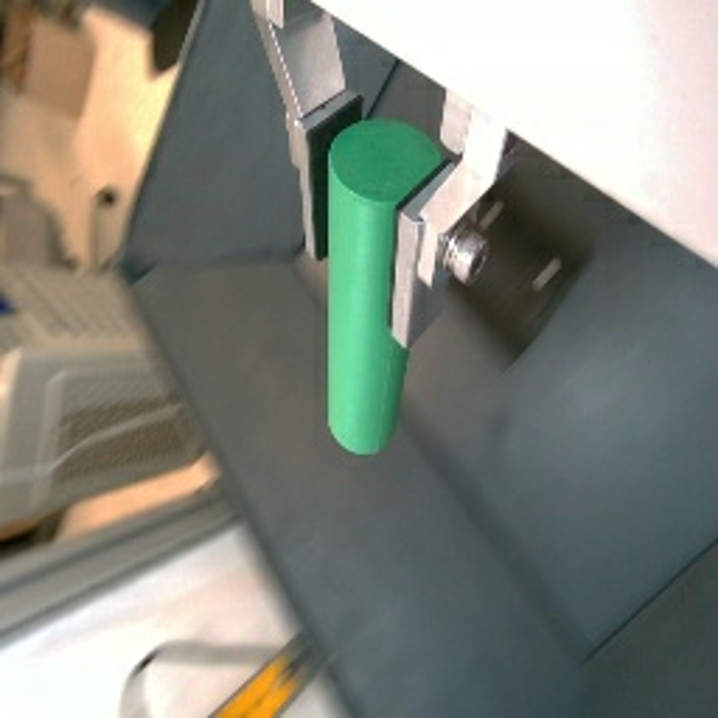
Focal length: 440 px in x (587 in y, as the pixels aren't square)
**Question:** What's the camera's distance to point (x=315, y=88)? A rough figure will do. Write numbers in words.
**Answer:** thirteen centimetres

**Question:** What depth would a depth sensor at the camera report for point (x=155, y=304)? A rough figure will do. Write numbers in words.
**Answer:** fifty-nine centimetres

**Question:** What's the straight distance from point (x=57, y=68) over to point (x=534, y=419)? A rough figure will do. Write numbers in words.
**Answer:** two hundred sixty-four centimetres

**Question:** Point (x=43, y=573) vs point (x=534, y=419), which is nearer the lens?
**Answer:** point (x=43, y=573)

